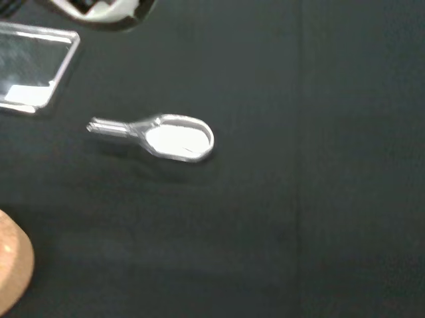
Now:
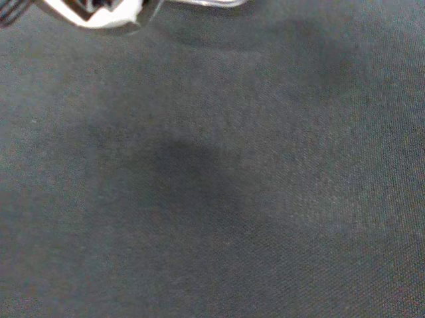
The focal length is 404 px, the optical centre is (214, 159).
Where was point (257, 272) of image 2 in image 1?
[200, 295]
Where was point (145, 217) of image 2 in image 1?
[152, 270]
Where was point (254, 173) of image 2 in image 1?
[202, 249]
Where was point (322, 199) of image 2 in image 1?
[232, 262]
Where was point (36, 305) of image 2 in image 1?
[106, 308]
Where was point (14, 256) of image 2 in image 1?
[96, 287]
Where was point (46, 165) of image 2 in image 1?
[107, 244]
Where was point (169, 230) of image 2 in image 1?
[163, 276]
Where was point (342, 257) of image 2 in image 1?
[238, 289]
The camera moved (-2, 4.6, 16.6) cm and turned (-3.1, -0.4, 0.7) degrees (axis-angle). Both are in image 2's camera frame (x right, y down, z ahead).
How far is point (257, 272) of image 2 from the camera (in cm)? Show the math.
Same point in image 1: (200, 295)
Lens distortion: small
Without the rotation = (200, 295) rotated by (3.1, 0.4, -0.7) degrees = (205, 271)
Shift in x = 205 − 257 = -52 px
Pixels from centre = 205 − 214 = -9 px
Depth = (focal length × move right − pixels from centre × move ahead) ÷ shift = (404 × (-2) − (-9) × 16.6) ÷ (-52) = (-808 − (-149.4)) ÷ (-52) = -658.6 ÷ (-52) = 12.7 cm
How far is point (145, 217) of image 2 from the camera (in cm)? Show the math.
Same point in image 1: (152, 270)
Lens distortion: small
Without the rotation = (152, 270) rotated by (3.1, 0.4, -0.7) degrees = (157, 247)
Shift in y = 247 − 217 = 30 px
Pixels from centre = 247 − 159 = 88 px
Depth = (focal length × move down − pixels from centre × move ahead) ÷ shift = (404 × 4.6 − 88 × 16.6) ÷ 30 = (1858.4 − 1460.8) ÷ 30 = 397.6 ÷ 30 = 13.3 cm
